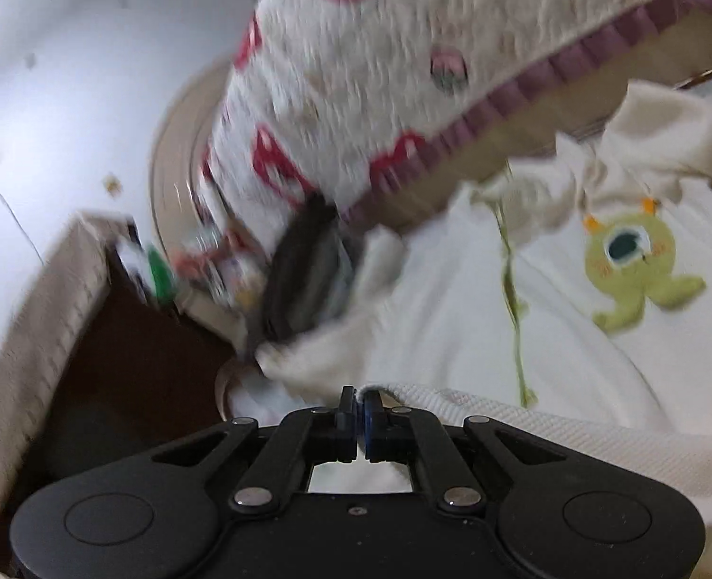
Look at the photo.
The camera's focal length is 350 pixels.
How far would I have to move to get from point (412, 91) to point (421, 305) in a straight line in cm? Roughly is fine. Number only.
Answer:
35
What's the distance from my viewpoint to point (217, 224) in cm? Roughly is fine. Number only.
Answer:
117
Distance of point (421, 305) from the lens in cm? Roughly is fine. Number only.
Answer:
51
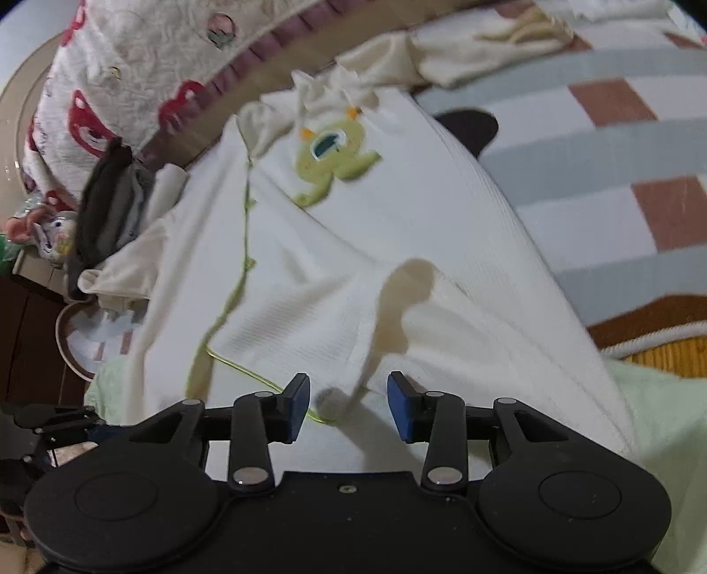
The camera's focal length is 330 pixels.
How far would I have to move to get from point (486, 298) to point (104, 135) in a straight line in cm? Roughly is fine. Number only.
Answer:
99
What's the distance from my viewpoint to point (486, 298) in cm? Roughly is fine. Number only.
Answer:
18
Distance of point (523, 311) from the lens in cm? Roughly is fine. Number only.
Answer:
16
